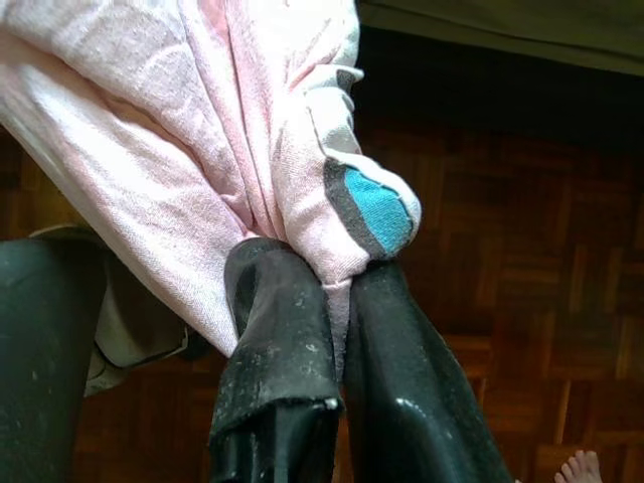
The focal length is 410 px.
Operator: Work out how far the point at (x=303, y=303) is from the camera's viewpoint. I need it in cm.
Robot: 6.4
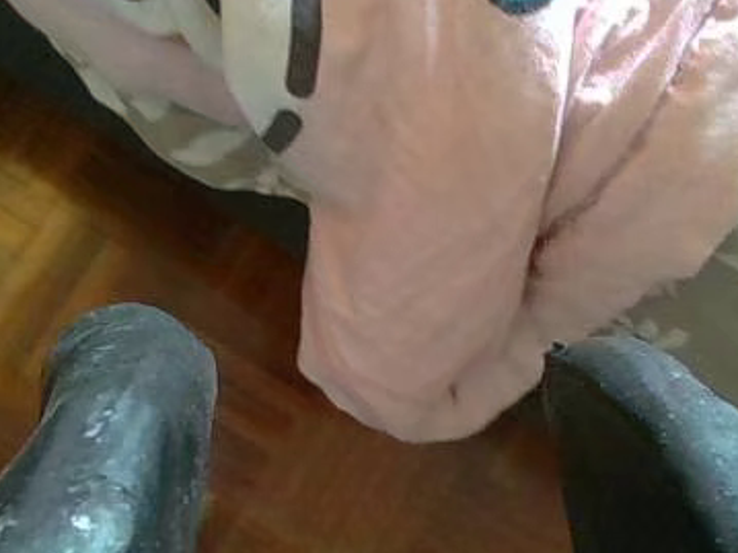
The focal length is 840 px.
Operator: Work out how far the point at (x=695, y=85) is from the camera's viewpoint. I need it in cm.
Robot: 29.0
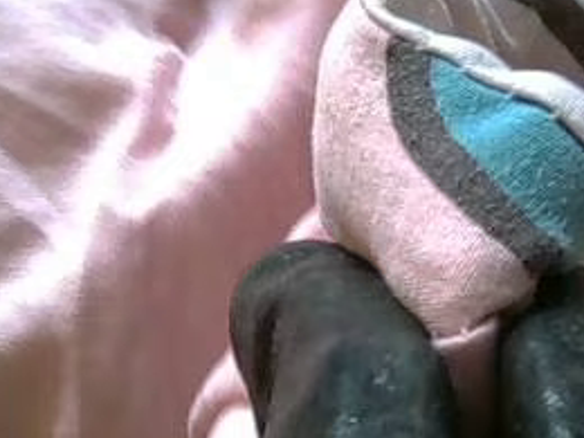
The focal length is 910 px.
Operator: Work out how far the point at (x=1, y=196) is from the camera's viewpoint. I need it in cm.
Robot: 17.5
